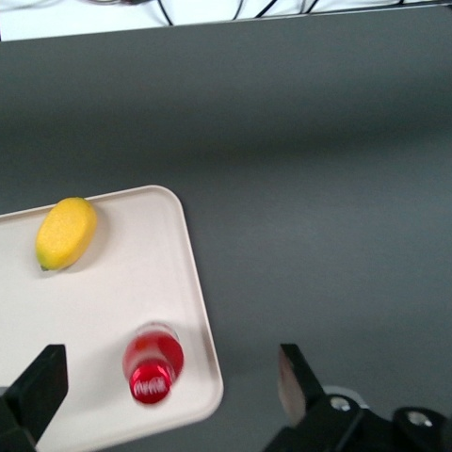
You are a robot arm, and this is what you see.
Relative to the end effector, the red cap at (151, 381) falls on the left.
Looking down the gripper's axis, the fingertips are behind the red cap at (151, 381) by 5.7 inches.
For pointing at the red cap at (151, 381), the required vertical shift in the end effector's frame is down.
